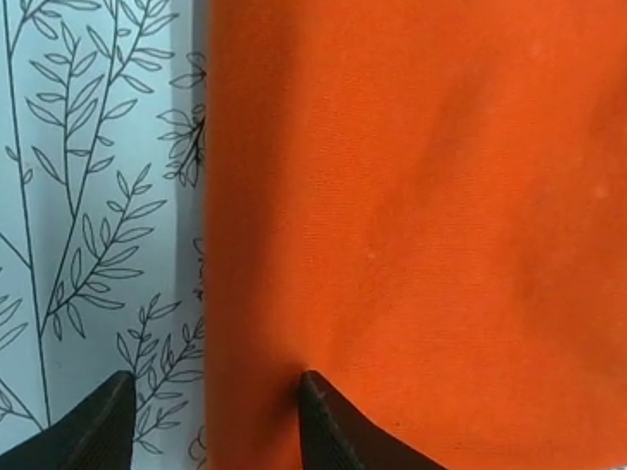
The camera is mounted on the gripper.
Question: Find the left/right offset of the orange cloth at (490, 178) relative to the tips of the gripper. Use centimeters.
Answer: Right 5.9cm

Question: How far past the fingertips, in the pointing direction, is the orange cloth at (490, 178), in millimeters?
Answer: 33mm

